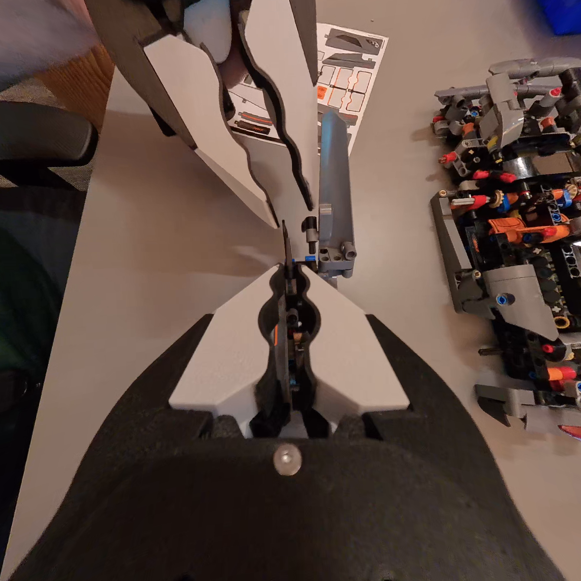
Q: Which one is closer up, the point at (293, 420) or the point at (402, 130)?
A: The point at (293, 420).
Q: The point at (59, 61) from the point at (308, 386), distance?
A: 311 mm.
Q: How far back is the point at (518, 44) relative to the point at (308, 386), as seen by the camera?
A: 171 mm.
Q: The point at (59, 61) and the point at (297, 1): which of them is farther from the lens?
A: The point at (59, 61).
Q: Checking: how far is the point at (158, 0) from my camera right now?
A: 103 mm.
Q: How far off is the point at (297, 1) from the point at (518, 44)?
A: 297 mm.
